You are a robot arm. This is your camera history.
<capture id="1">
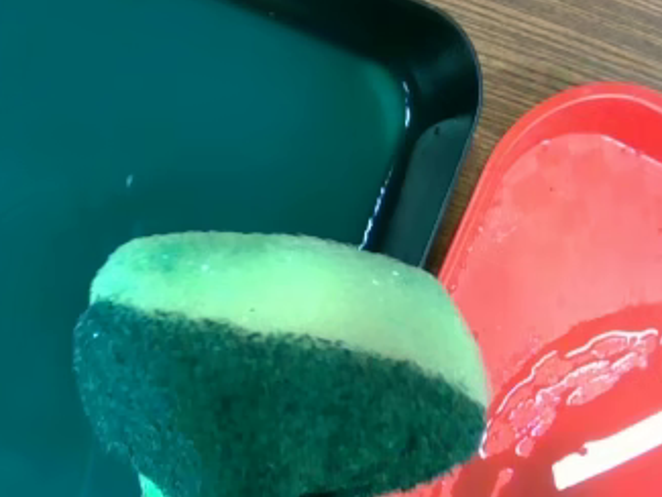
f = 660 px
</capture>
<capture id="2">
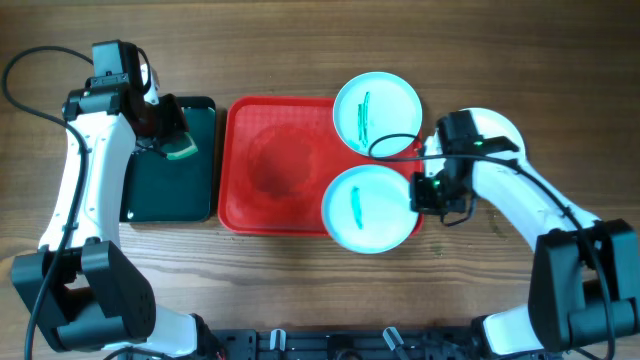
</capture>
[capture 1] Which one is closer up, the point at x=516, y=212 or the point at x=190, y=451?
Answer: Should be the point at x=190, y=451.
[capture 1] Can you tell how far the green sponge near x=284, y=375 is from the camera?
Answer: Roughly 0.072 m from the viewpoint.
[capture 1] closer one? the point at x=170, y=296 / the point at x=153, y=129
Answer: The point at x=170, y=296 is in front.
